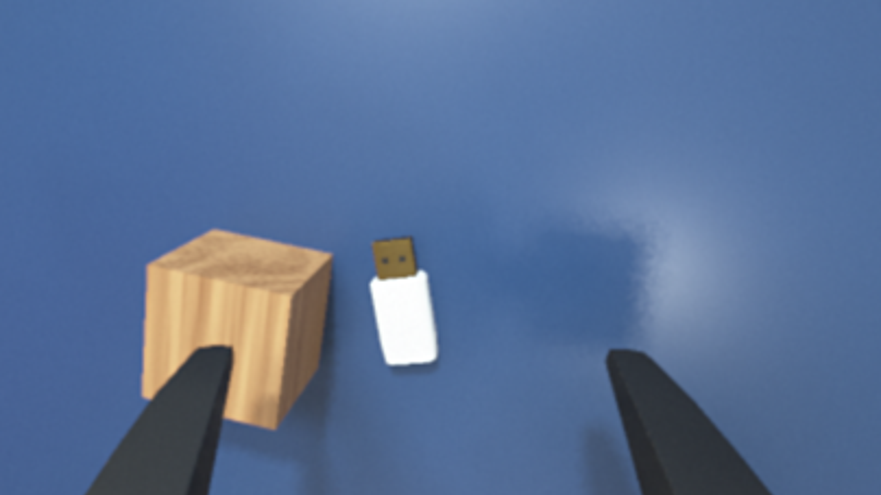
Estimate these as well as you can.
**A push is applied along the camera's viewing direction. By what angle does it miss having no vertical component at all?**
73°

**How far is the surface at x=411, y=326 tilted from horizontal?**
1°

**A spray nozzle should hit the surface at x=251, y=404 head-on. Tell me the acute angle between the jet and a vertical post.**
0°

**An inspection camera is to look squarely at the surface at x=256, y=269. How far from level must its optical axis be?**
0°

